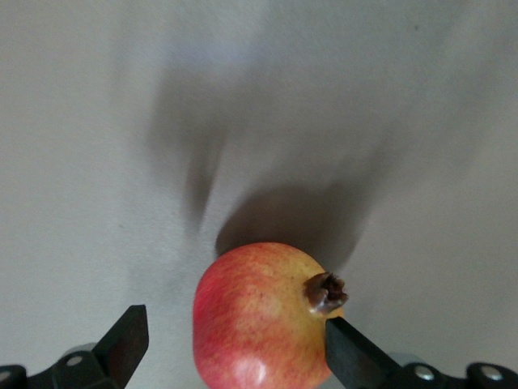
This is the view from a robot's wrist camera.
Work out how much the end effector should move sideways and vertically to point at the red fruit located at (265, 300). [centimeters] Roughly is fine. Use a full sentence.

To center the red fruit located at (265, 300) on the tool axis, the gripper moves 1 cm right and 2 cm up.

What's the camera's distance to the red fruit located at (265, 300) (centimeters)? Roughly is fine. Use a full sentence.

As far as I can tell, the red fruit located at (265, 300) is 13 cm from the camera.

